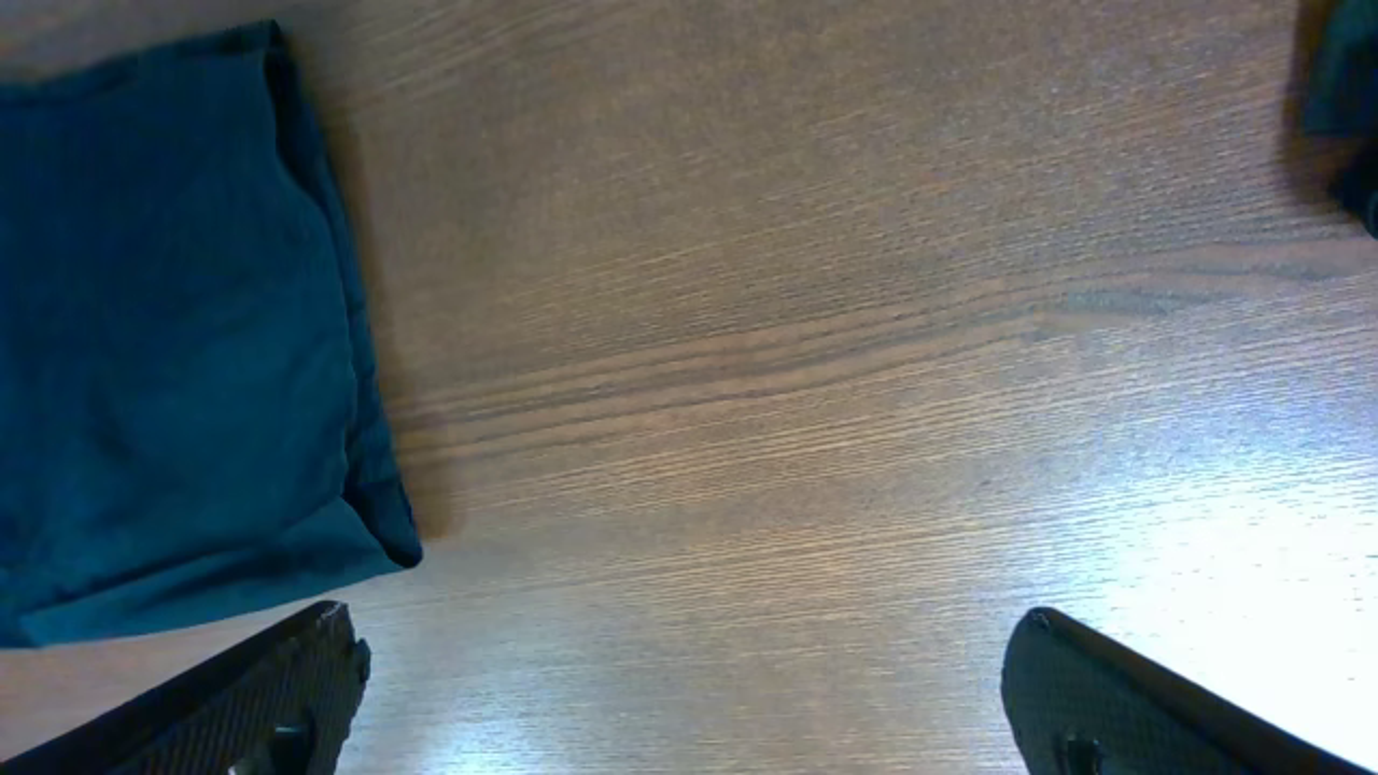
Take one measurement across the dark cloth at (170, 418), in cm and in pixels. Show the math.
True size ≈ 29.8 cm
Endpoints: (94, 69), (215, 619)
Size in the image = √((215 - 94)² + (619 - 69)²) = 563 px
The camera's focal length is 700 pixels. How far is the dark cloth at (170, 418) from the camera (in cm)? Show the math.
Depth = focal length · true size / size in the image = 700 · 29.8 / 563 = 37.1 cm
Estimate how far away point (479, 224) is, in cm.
32.8
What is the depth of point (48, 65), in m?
0.376
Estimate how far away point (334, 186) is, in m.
0.337
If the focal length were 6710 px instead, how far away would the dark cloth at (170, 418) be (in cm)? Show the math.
Depth = focal length · true size / size in the image = 6710 · 29.8 / 563 = 355.2 cm
